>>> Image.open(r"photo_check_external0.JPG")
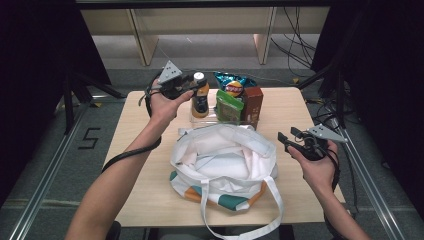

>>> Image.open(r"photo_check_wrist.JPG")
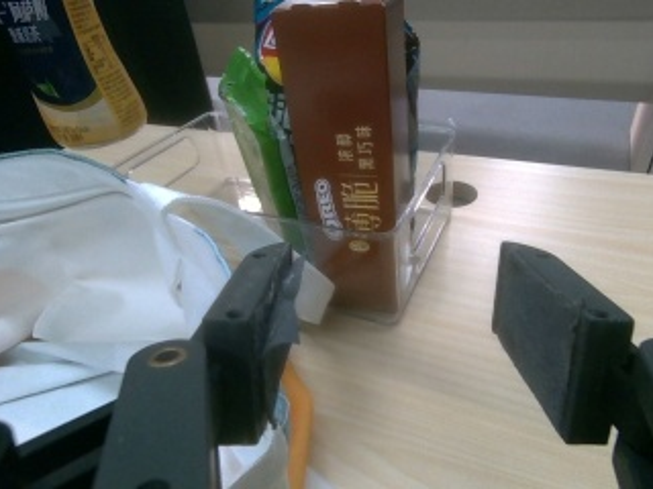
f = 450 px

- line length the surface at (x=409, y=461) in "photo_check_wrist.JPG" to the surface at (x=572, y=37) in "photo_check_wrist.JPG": 1.45 meters
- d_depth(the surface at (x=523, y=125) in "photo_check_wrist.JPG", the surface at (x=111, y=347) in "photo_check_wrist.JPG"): 1.69 meters
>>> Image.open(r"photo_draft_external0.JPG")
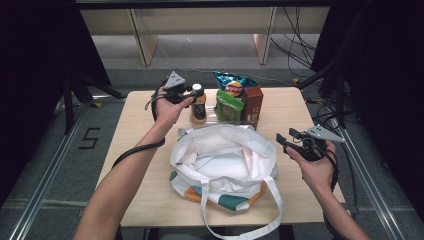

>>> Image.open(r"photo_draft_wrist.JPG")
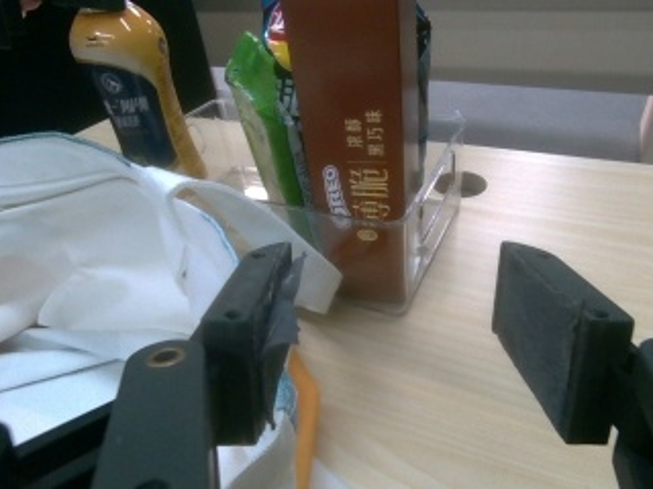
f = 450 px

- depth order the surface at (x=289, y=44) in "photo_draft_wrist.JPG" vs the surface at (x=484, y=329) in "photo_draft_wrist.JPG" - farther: the surface at (x=484, y=329) in "photo_draft_wrist.JPG"
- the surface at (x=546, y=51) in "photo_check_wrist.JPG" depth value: 1.33 meters
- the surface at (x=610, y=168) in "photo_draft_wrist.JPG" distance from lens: 0.40 meters
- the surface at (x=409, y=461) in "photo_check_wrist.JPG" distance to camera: 0.22 meters
